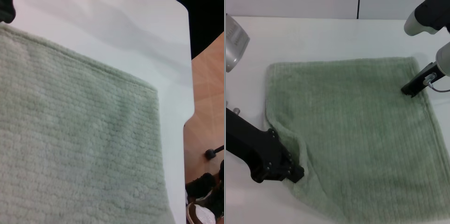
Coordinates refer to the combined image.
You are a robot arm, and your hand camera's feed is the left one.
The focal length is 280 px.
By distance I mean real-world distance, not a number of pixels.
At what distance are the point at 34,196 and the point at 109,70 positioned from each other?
8.11 inches

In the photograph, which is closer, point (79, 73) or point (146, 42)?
point (79, 73)

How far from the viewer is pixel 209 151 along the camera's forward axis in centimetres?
139.6

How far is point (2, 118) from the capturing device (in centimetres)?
28.8

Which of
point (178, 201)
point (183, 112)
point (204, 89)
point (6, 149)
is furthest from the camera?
point (204, 89)

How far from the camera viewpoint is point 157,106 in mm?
408

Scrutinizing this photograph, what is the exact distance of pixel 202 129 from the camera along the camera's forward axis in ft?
4.862

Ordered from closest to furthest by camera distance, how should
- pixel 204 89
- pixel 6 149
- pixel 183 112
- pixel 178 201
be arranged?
1. pixel 6 149
2. pixel 178 201
3. pixel 183 112
4. pixel 204 89

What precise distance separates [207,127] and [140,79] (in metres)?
1.200

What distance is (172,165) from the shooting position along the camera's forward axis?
36.6 cm

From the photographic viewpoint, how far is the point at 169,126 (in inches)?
16.13

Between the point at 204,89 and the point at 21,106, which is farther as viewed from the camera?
the point at 204,89

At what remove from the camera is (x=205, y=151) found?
54.70 inches

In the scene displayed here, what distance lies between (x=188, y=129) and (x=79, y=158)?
3.957ft

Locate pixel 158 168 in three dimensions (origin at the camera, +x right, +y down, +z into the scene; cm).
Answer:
(5.7, 6.9, 34.6)

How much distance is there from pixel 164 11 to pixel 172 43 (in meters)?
0.114

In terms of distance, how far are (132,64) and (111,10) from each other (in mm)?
143

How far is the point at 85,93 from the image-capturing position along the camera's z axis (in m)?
0.358

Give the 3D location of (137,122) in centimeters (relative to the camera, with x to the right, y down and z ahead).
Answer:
(3.4, 1.4, 37.0)

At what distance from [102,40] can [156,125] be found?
6.84 inches

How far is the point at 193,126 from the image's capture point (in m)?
1.468

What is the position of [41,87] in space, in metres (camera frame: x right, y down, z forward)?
(-0.082, -0.029, 0.334)

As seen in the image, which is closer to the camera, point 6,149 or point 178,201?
point 6,149
